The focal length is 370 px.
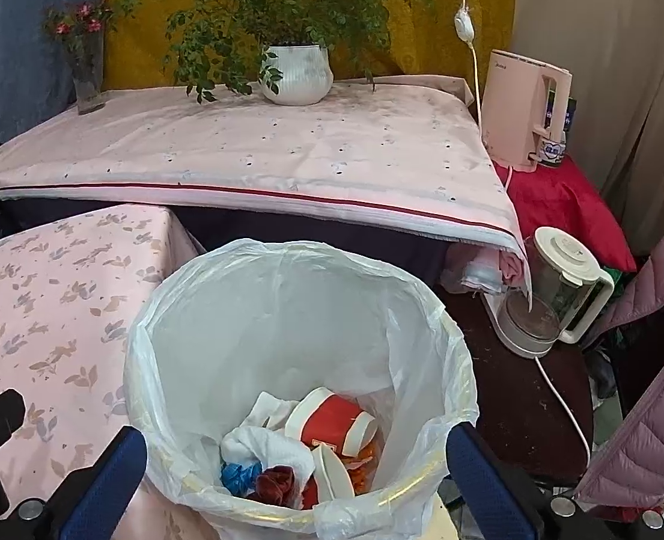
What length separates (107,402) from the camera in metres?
0.22

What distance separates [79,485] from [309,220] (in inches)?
18.84

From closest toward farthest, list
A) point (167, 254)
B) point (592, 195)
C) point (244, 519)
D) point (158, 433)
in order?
point (244, 519)
point (158, 433)
point (167, 254)
point (592, 195)

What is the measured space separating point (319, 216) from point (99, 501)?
1.247 feet

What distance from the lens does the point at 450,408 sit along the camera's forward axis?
226mm

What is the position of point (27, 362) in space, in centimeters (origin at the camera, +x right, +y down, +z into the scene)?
(-27.4, 7.3, 24.6)

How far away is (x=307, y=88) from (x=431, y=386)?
663 millimetres

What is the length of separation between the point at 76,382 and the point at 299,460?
0.22 meters

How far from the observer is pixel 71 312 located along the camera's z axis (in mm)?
296

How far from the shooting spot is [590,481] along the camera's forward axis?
0.47 m

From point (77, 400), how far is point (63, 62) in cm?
134.5

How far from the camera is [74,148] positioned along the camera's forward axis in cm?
62.9

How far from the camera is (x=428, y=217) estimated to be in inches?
15.53

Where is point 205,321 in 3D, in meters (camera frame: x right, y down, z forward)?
(-0.116, 0.046, 0.328)

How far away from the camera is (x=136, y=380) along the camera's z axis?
221 mm

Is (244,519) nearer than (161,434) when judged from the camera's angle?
Yes

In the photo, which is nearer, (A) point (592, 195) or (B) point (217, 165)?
(B) point (217, 165)

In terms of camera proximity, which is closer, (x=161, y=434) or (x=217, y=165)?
(x=161, y=434)

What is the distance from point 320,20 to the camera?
0.57 metres

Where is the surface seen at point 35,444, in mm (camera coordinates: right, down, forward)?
(-218, 121, 187)

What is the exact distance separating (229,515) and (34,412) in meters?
0.19

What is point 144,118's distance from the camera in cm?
73.4

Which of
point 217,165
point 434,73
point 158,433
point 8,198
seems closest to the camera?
point 158,433
